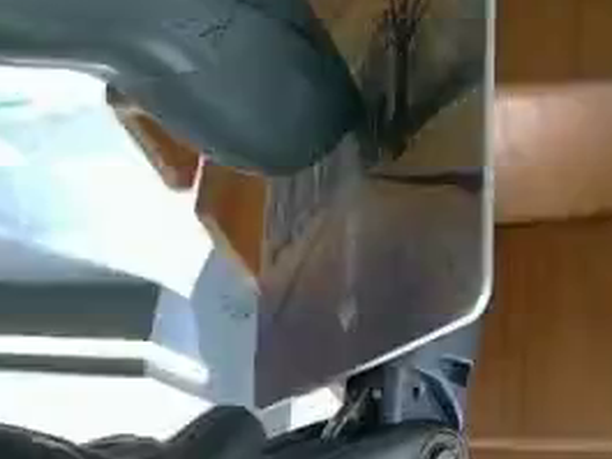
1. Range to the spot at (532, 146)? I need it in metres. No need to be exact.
approx. 0.21 metres
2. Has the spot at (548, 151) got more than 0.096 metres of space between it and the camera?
yes
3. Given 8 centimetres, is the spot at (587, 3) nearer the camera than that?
no
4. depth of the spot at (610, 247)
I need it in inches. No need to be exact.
approx. 9 inches
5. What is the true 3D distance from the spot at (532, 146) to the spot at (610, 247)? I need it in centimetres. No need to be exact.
approx. 3 centimetres
